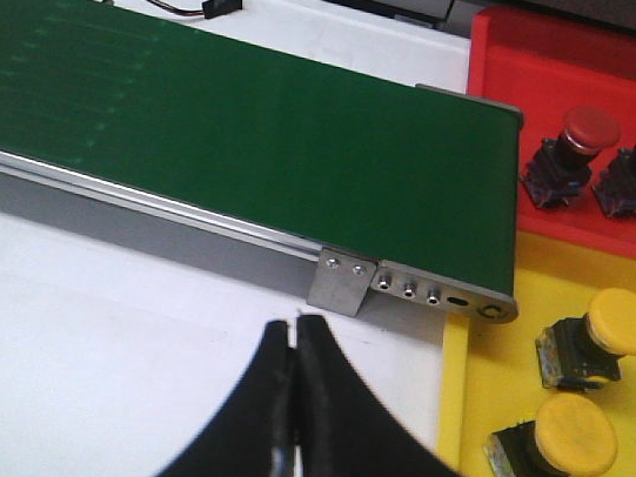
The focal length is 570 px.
<question>In this wrist-cam shot, is the yellow tray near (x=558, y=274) on the left or the right side of the fingers?</question>
<answer>right</answer>
<question>In this wrist-cam shot, is the yellow button near (x=574, y=435) on the left or the right side of the fingers?</question>
<answer>right</answer>
<question>What is the forward (approach-axis) distance from the jaw tips to the yellow tray (inches)? Just the number.</question>
<answer>10.5</answer>
<question>How far forward is the yellow button near (x=574, y=435), measured from the fingertips along where the gripper points (inches)? Just the number.</question>
<answer>4.7</answer>
<question>Looking at the wrist feed, should the fingers be moved up or down to point at the yellow button near (x=574, y=435)?</question>
<answer>down</answer>
<question>the long green conveyor belt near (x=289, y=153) less than 4in from the end effector fingertips
Yes or no?</question>
<answer>no</answer>
